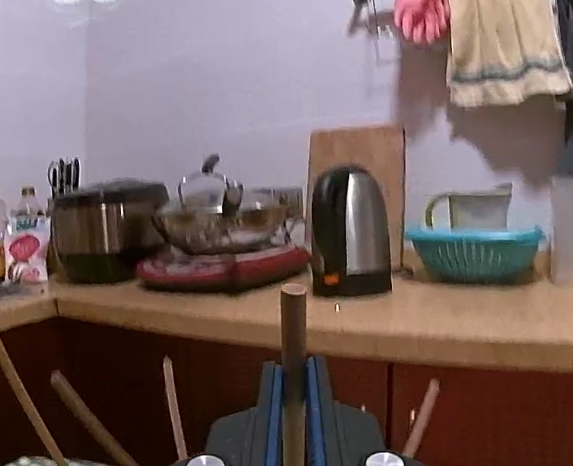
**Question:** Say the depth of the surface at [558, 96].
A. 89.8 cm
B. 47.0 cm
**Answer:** A. 89.8 cm

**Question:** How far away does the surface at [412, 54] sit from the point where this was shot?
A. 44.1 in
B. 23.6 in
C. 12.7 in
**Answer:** A. 44.1 in

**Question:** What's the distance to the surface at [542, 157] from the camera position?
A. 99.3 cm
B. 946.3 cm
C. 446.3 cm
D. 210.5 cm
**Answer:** A. 99.3 cm

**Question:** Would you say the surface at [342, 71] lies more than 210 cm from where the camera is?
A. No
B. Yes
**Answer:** A. No

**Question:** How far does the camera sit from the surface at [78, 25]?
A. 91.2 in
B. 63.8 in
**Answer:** B. 63.8 in

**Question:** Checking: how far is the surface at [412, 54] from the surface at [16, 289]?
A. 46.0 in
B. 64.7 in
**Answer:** A. 46.0 in

